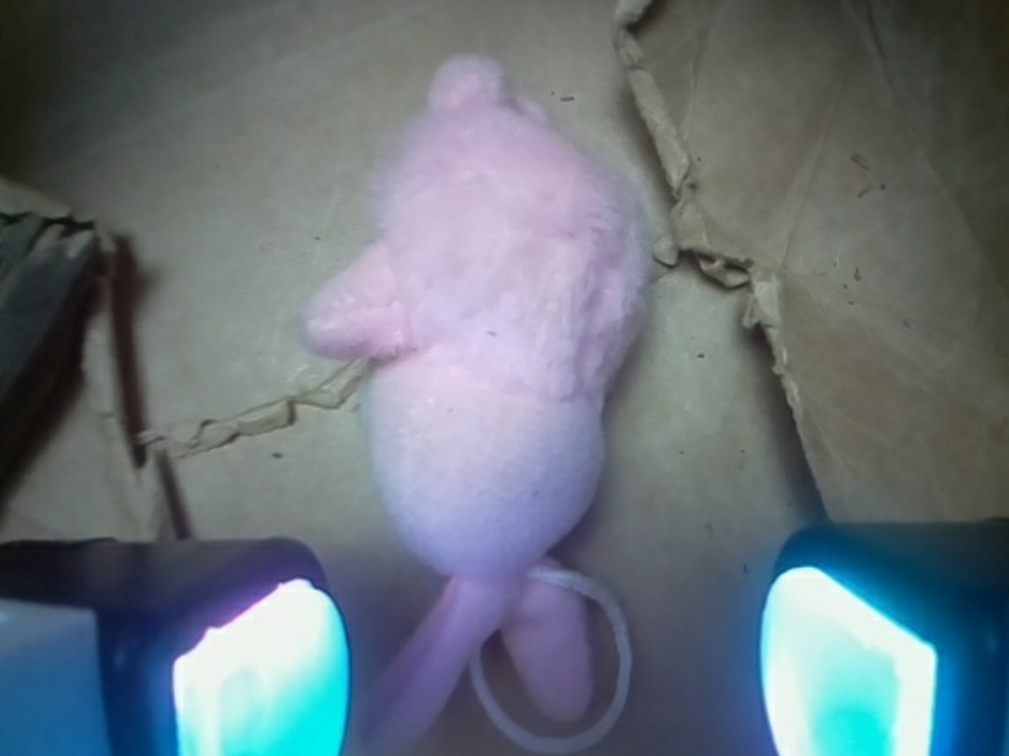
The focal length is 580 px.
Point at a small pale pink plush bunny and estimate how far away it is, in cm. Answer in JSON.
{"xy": [495, 300], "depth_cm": 7.0}
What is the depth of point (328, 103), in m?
0.105
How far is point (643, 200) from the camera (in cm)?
10.3
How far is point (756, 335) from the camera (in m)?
0.103
